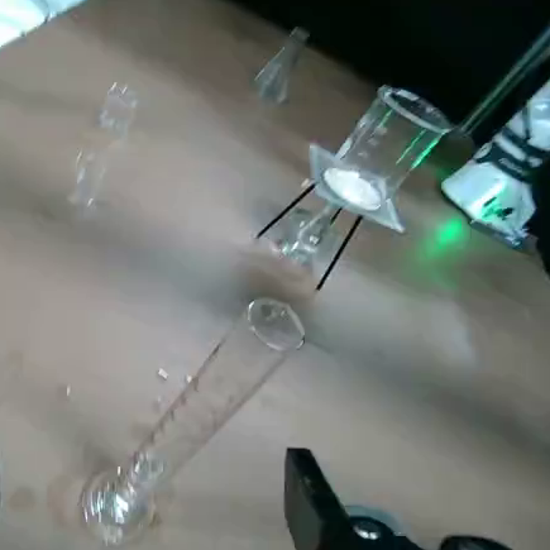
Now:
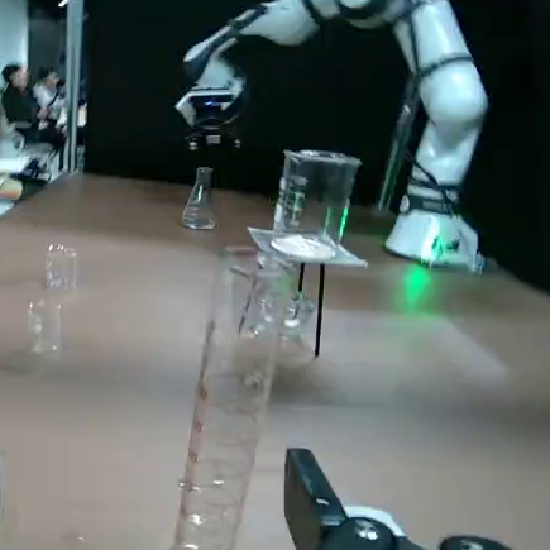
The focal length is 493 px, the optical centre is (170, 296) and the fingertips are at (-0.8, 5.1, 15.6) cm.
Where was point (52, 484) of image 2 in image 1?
[57, 341]
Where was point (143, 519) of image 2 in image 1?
[124, 395]
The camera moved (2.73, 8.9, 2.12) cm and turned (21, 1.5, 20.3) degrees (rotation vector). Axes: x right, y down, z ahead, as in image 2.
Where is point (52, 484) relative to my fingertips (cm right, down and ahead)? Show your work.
Match in image 1: (57, 341)
Lens distortion: small
Without the rotation = (57, 341) rotated by (-21, -1.5, -20.3) degrees = (89, 582)
Shift in y = 582 − 484 = 98 px
Pixels from centre = 582 − 296 = 286 px
Depth = (focal length × move down − pixels from centre × move ahead) ÷ shift = (493 × 8.9 − 286 × 2.12) ÷ 98 = (4387.7 − 606.32) ÷ 98 = 3781.38 ÷ 98 = 38.6 cm
Right of the camera ≈ -9.3 cm
Down from the camera ≈ 14.9 cm
Offset = (right, down, depth) − fingertips = (-9.3, 14.9, 38.6) − (-0.8, 5.1, 15.6) = (-8.5, 9.8, 23.0) cm
Between the fingers? no
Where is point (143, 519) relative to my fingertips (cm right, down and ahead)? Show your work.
Match in image 1: (124, 395)
Lens distortion: small
Without the rotation = (124, 395) rotated by (-21, -1.5, -20.3) degrees = (181, 620)
Shift in y = 620 − 519 = 101 px
Pixels from centre = 620 − 296 = 324 px
Depth = (focal length × move down − pixels from centre × move ahead) ÷ shift = (493 × 8.9 − 324 × 2.12) ÷ 101 = (4387.7 − 686.88) ÷ 101 = 3700.82 ÷ 101 = 36.6 cm
Right of the camera = (x − centre x) × depth ÷ focal length = (143 − 170) × 36.6 ÷ 493 = -2.0 cm
Down from the camera = (y − centre y) × depth ÷ focal length = (519 − 296) × 36.6 ÷ 493 = 16.6 cm
Offset = (right, down, depth) − fingertips = (-2.0, 16.6, 36.6) − (-0.8, 5.1, 15.6) = (-1.2, 11.5, 21.0) cm
Between the fingers? no
